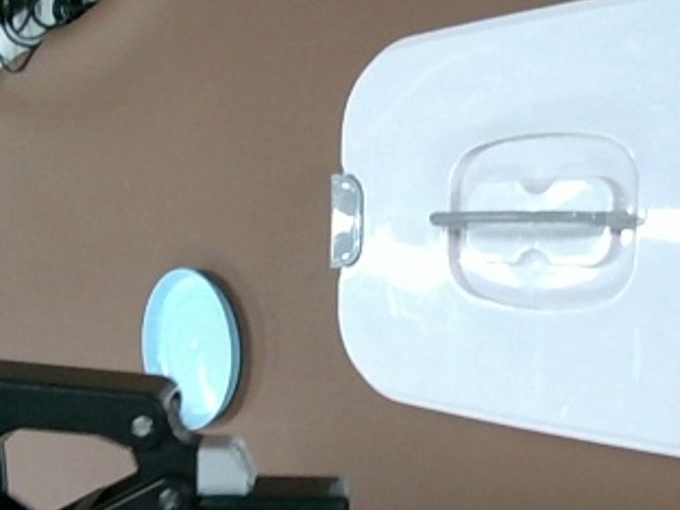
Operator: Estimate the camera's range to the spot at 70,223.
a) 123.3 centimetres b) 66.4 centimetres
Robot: a)
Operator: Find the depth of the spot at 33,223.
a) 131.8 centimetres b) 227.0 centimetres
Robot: a)
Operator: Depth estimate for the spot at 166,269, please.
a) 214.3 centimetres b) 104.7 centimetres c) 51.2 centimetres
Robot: b)
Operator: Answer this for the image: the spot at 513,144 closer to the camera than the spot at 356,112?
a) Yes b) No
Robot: a)
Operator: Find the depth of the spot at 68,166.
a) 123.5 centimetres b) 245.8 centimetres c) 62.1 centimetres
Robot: a)
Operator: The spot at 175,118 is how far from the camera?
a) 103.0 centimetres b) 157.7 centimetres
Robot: a)
